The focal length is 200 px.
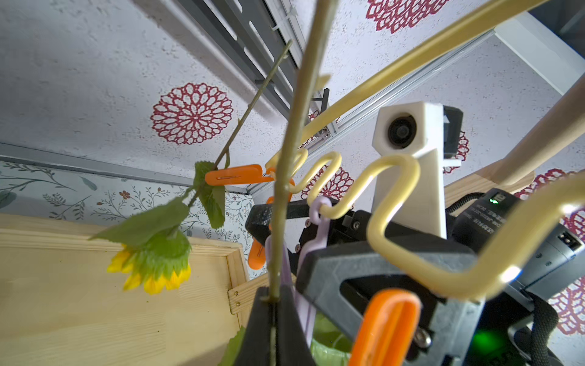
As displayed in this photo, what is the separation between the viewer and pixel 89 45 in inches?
10.35

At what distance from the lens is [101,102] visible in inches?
13.04

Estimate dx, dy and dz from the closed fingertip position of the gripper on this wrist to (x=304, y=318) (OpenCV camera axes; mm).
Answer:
(14, 18, 14)

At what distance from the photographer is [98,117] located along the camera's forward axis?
13.75 inches

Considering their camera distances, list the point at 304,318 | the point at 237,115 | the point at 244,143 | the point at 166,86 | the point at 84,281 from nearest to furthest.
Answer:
1. the point at 304,318
2. the point at 84,281
3. the point at 166,86
4. the point at 237,115
5. the point at 244,143

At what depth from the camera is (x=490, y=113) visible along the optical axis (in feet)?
1.99

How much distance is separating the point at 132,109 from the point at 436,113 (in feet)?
1.43

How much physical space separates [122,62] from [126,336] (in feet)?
1.22

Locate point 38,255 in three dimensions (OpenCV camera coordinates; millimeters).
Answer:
(-303, 88, 258)

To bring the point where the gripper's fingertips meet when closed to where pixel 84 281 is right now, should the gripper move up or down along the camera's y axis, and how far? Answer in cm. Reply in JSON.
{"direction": "down", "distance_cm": 8.0}

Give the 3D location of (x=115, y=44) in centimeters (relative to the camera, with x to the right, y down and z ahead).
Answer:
(-21.9, -17.3, 27.5)

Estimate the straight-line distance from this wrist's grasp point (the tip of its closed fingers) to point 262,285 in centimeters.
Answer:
38.0

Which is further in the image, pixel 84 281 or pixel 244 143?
pixel 244 143

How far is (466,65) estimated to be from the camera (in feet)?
2.12

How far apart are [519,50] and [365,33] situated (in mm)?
549

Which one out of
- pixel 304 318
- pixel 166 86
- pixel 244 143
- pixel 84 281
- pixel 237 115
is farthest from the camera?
pixel 244 143

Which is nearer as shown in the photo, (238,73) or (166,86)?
(166,86)

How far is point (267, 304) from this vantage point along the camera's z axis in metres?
0.08

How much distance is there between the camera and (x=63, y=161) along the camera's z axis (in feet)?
1.14

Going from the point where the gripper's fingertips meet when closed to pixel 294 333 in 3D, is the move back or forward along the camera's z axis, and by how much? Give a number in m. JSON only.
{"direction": "back", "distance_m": 0.030}

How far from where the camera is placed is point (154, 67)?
1.057 feet

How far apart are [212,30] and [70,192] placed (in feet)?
1.07

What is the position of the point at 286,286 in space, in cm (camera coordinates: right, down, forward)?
(0.4, 4.3, 9.0)

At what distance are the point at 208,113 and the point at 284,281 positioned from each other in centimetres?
43.2

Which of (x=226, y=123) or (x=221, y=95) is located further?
(x=226, y=123)

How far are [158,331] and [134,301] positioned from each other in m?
0.06

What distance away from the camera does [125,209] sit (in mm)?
389
